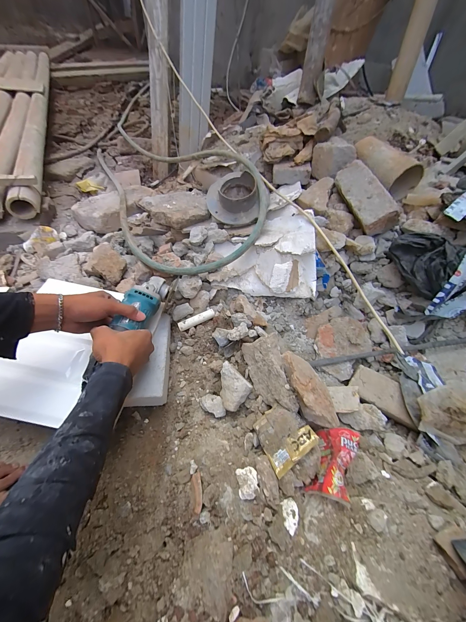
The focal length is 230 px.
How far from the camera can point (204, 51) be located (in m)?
0.913

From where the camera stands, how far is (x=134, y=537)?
1.246ft

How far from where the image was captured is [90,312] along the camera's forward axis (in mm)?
404

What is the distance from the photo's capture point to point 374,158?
630mm

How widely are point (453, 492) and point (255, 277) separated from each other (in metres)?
0.520

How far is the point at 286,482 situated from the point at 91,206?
95.1cm

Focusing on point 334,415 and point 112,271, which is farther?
point 112,271

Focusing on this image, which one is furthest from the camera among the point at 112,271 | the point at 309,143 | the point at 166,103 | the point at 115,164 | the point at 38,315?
the point at 115,164

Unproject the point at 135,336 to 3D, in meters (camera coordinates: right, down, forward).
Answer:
(-0.170, 0.045, 0.406)

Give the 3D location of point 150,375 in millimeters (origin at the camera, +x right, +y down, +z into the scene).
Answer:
(-169, 130, 472)

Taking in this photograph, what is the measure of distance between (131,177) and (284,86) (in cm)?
80.8

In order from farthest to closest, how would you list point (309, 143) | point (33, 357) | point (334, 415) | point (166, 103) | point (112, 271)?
point (166, 103) → point (309, 143) → point (112, 271) → point (33, 357) → point (334, 415)

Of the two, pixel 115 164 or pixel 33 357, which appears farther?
pixel 115 164

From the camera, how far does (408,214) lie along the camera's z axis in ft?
1.986

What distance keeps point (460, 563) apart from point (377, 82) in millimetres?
2403

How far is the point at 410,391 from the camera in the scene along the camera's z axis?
1.415ft

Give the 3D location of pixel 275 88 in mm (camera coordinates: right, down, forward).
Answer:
(196, -1029, 1073)

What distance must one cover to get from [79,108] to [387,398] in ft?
7.442

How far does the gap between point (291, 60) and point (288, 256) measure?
1.833 meters

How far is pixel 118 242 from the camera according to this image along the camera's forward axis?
693mm

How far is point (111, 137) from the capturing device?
1266 millimetres

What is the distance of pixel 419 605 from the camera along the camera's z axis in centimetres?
27.3

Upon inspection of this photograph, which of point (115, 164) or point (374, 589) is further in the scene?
point (115, 164)
